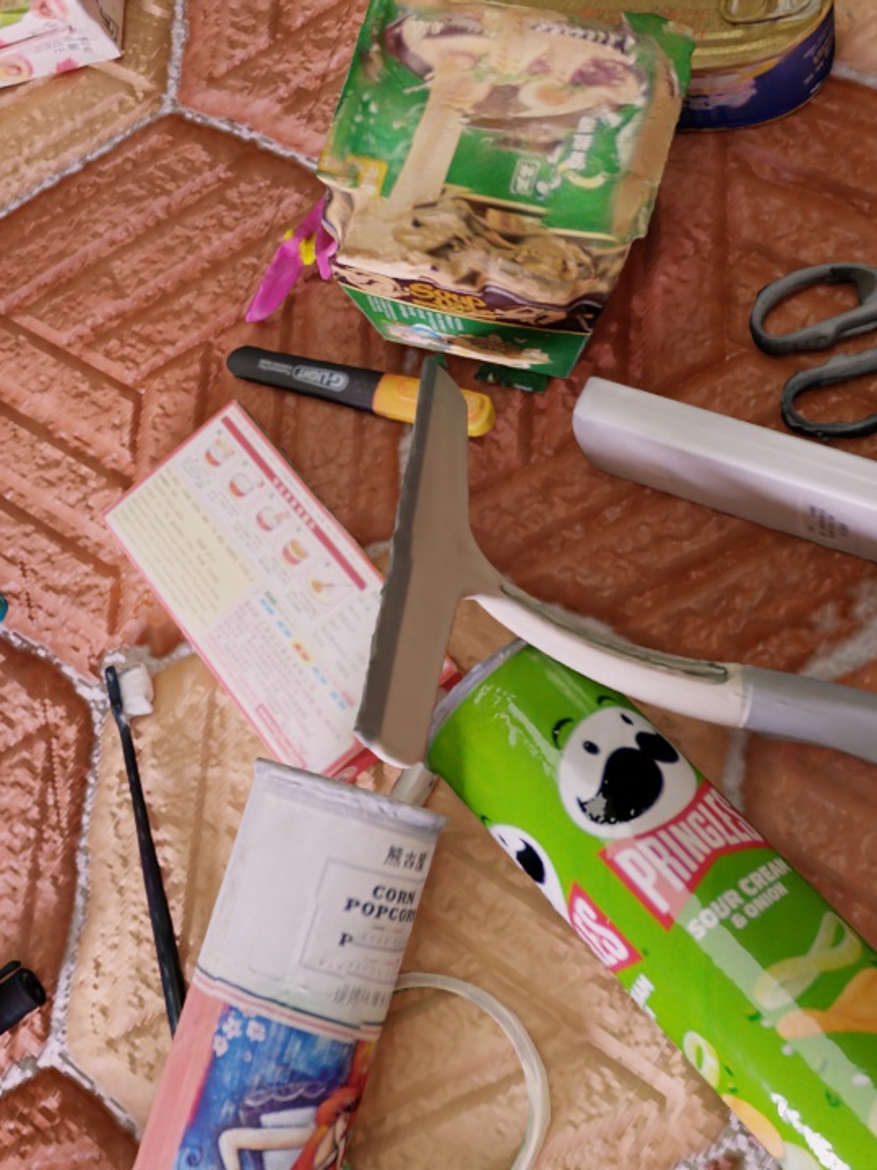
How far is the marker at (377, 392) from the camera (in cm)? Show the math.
Edge pixels: (227, 365), (495, 417)
Actual span across the line of sight ≈ 11.4 cm
Span in pixels = √((495 - 227)² + (417 - 365)²) = 273 px
Focal length ≈ 1490 px
Depth = focal length × actual span / span in pixels = 1490 × 11.4 / 273 = 62.2 cm
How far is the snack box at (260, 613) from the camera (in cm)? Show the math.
Edge pixels: (156, 467), (374, 758)
Actual span across the line of sight ≈ 14.6 cm
Span in pixels = √((374 - 156)² + (758 - 467)²) = 364 px
Depth = focal length × actual span / span in pixels = 1490 × 14.6 / 364 = 59.8 cm
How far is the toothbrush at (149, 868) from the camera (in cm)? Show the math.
Edge pixels: (114, 665), (178, 1017)
Actual span across the line of sight ≈ 14.1 cm
Span in pixels = √((178 - 114)² + (1017 - 665)²) = 358 px
Depth = focal length × actual span / span in pixels = 1490 × 14.1 / 358 = 58.7 cm
